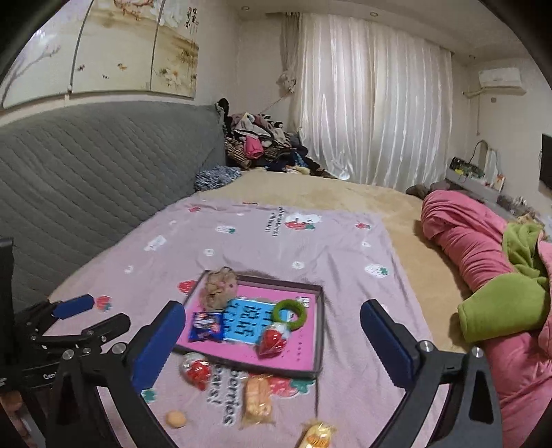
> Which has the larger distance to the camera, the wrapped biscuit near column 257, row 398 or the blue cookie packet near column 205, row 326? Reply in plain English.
Looks like the blue cookie packet.
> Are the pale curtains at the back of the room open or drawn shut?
Drawn shut
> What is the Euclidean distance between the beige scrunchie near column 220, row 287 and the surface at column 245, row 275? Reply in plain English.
Roughly 79 millimetres.
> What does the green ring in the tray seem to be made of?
It seems to be made of soft fabric.
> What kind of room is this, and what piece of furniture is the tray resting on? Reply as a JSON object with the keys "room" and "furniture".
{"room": "bedroom", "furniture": "bed"}
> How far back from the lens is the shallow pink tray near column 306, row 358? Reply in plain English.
Roughly 356 millimetres from the viewpoint.
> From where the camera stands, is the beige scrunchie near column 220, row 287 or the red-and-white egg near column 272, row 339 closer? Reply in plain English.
The red-and-white egg sits closer.
